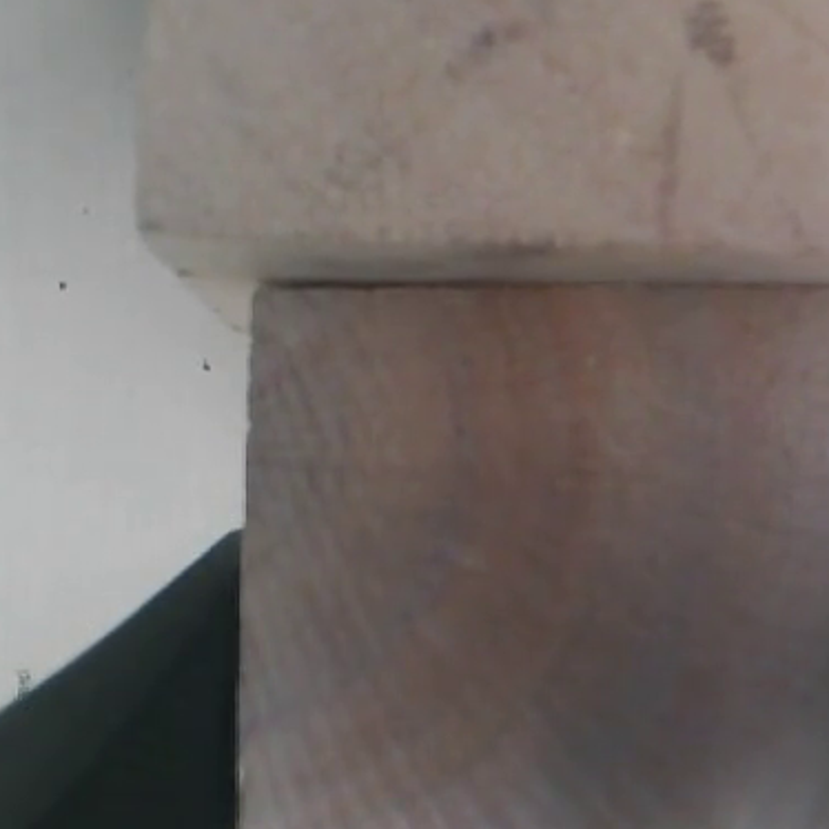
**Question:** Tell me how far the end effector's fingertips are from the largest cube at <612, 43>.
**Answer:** roughly 6.1 centimetres

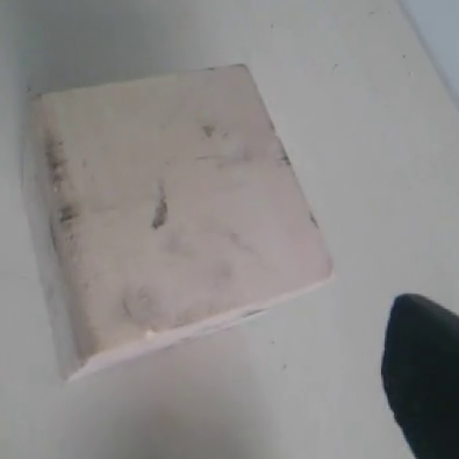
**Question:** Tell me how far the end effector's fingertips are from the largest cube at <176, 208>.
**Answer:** roughly 5.1 centimetres

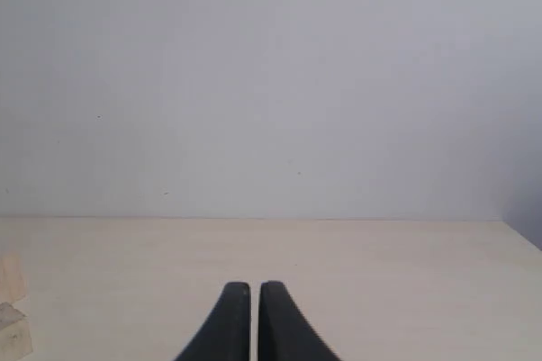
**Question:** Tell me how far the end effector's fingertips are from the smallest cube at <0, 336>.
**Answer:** roughly 37.1 centimetres

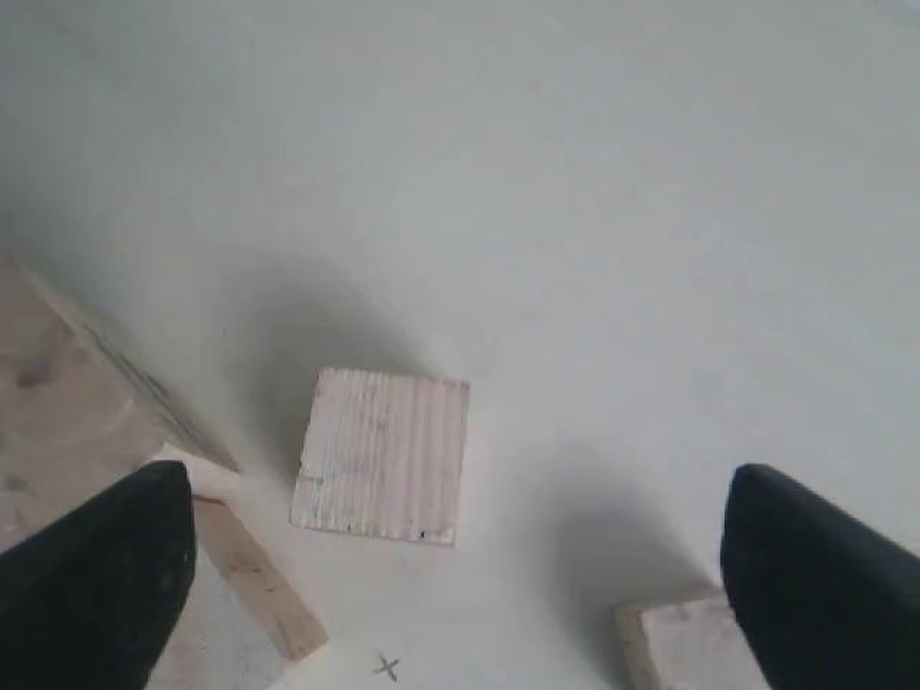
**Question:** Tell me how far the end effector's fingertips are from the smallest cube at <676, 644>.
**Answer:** roughly 12.9 centimetres

